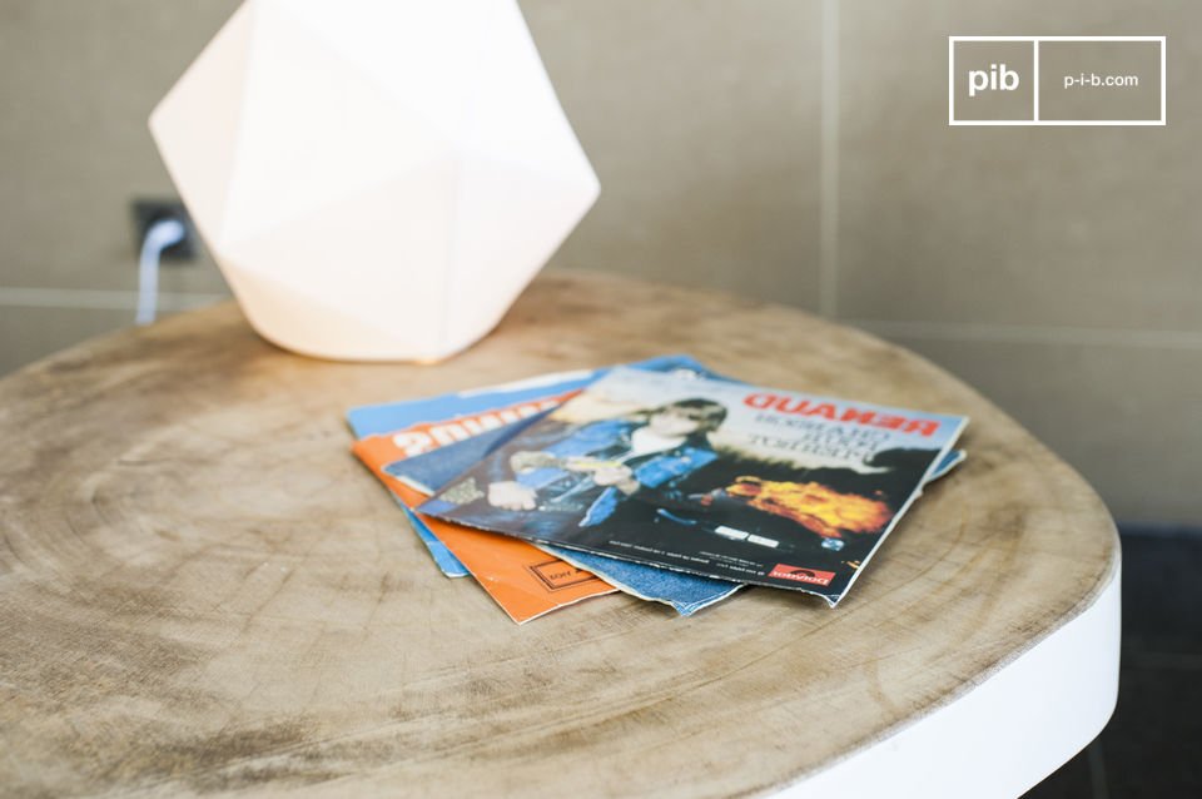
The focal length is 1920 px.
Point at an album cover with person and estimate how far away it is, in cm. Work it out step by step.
Location: (710, 477)
Edge pixels: (425, 504), (943, 462)
Size in the image = sqrt((943 - 425)^2 + (504 - 462)^2) = 520 px
Actual size ≈ 22.5 cm
Distance = focal length * actual size / size in the image = 1920 * 22.5 / 520 = 83.1 cm
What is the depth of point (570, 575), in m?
0.762
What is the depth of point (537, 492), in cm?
82.4
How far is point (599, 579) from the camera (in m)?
0.758
